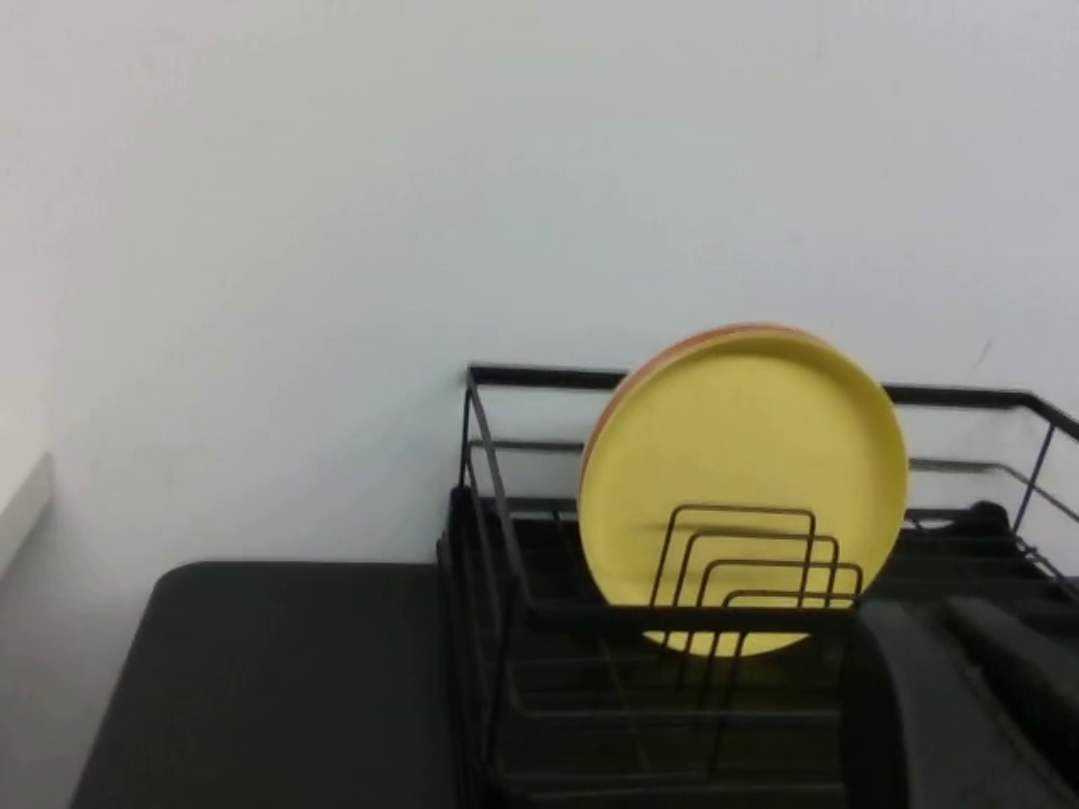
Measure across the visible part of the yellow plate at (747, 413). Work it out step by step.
True size: about 19.6 cm
Edges: (584, 465), (906, 465)
Size in the image = 906 - 584 = 322 px
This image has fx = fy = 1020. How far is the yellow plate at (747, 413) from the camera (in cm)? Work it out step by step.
Depth = focal length * true size / size in the image = 1020 * 19.6 / 322 = 62.1 cm
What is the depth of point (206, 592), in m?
0.70
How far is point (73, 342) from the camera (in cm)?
71.2
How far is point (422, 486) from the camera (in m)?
0.77
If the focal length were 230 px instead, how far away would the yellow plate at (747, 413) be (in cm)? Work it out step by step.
Depth = focal length * true size / size in the image = 230 * 19.6 / 322 = 14.0 cm
